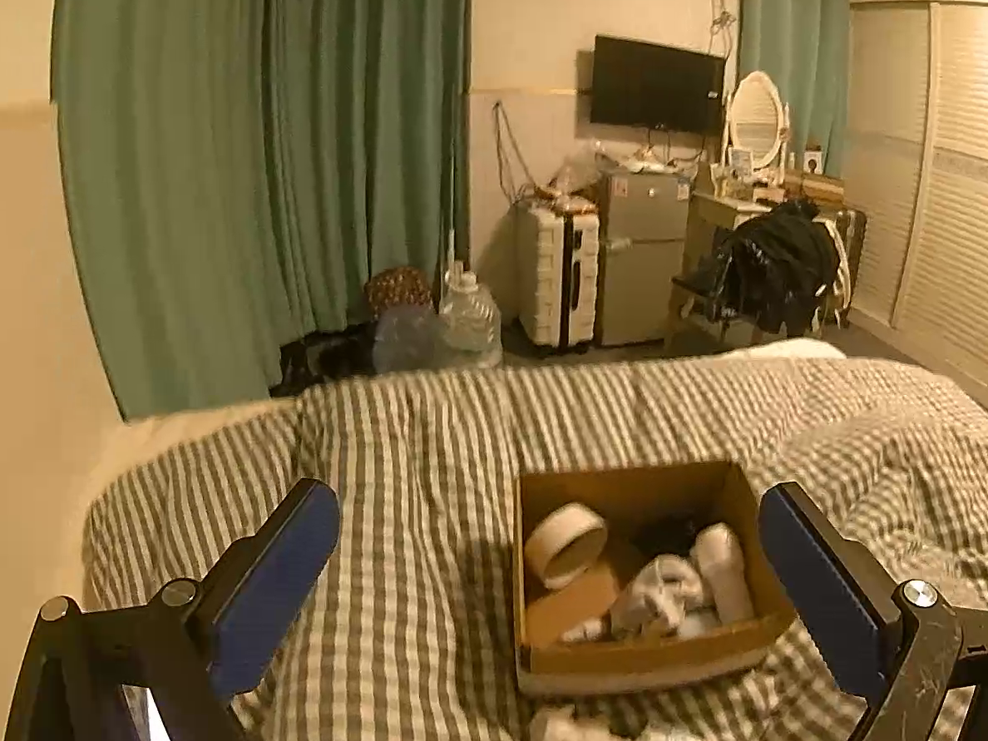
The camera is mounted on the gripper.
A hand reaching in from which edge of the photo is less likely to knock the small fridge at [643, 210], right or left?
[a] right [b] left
[b]
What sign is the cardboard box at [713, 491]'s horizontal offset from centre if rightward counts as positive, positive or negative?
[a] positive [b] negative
[a]
